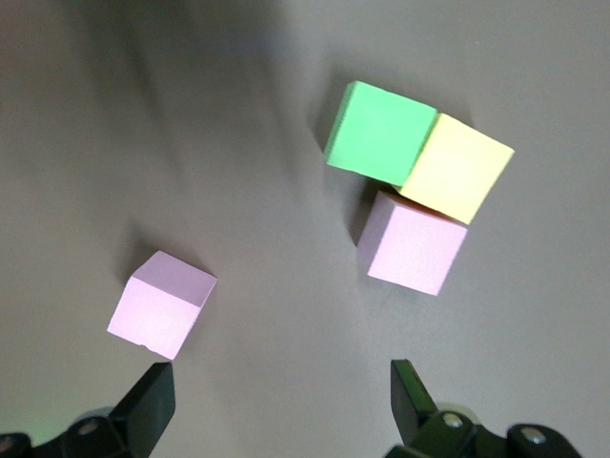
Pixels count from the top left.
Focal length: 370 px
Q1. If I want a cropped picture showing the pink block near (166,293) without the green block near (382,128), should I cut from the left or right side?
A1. right

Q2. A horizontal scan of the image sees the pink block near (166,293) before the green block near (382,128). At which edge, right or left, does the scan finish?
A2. right

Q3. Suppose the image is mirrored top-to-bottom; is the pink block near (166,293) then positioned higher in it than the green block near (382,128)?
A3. yes

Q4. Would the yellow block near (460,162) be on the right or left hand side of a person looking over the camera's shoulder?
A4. right

